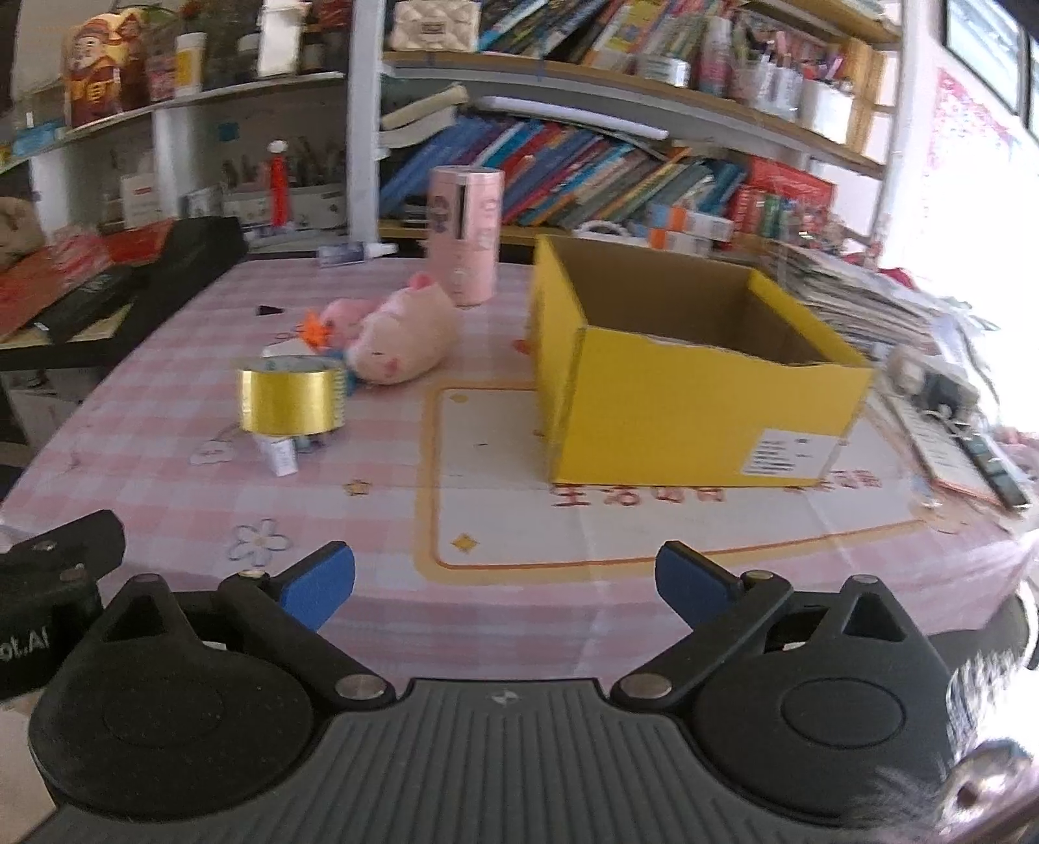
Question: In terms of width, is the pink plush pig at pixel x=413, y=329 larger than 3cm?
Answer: Yes

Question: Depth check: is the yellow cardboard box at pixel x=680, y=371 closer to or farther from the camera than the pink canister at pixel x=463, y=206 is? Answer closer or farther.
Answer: Closer

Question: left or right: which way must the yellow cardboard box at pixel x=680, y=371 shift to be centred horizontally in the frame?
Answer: Left

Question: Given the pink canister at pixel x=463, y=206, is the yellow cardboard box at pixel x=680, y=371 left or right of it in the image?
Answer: Right

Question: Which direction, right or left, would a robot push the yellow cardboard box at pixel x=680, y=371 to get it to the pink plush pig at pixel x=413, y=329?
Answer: Left

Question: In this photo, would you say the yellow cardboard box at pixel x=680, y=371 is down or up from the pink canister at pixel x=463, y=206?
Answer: Down

